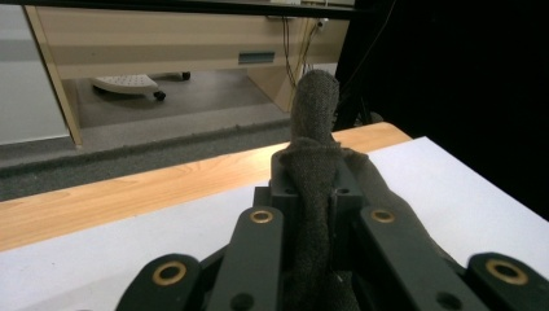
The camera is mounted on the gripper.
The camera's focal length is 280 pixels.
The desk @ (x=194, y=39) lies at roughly 50.2in from the camera.
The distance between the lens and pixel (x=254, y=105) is 72.1in.
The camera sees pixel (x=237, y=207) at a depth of 15.2in.
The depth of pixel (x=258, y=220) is 2.8in.
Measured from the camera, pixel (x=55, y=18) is 39.0in away.
